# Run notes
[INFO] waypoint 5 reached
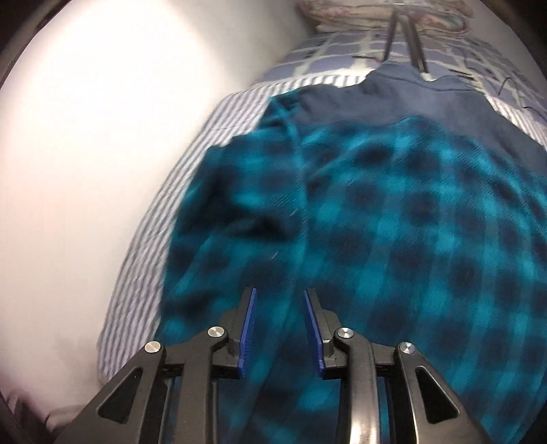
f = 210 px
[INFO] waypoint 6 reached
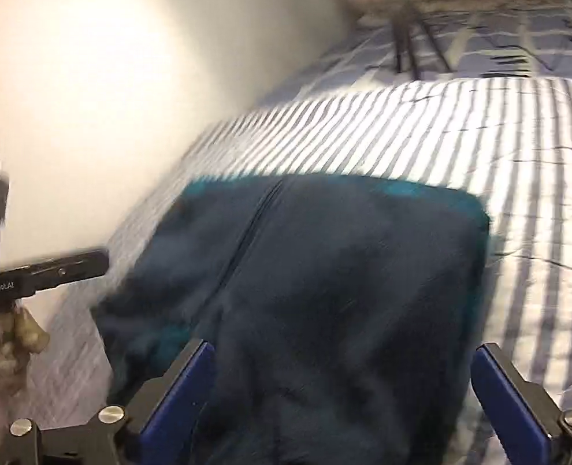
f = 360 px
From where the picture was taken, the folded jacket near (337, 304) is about 0.182 m away.
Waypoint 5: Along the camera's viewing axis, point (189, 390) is 0.047 m out.
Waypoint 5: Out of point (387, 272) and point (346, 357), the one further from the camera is point (387, 272).
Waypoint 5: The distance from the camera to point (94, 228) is 0.351 m.
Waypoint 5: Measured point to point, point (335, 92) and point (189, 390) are 0.433 m apart.
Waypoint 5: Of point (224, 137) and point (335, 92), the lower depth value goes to point (335, 92).
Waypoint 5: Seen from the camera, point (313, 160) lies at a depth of 0.253 m.
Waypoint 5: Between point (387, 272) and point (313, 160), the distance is 0.163 m.
